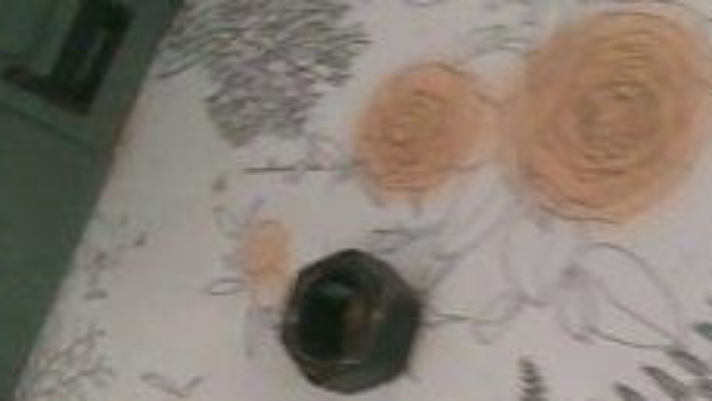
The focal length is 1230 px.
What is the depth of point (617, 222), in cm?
20.7
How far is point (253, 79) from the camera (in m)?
0.27
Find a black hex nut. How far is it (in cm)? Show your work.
Pixel: (349, 309)
Endpoints: (328, 390), (372, 257)
Apparent size = sqrt((372 - 328)^2 + (390 - 257)^2) = 140 px
Actual size ≈ 2.6 cm
Depth = focal length * actual size / apparent size = 1230 * 2.6 / 140 = 22.8 cm
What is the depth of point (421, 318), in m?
0.23
